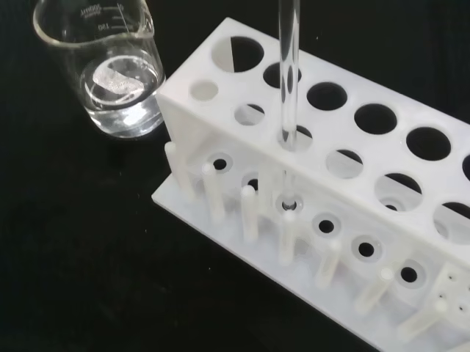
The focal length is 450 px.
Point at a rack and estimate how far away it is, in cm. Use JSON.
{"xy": [330, 183], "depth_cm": 21.5}
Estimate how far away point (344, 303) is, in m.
0.268
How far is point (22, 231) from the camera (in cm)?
31.2
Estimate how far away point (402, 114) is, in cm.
23.2
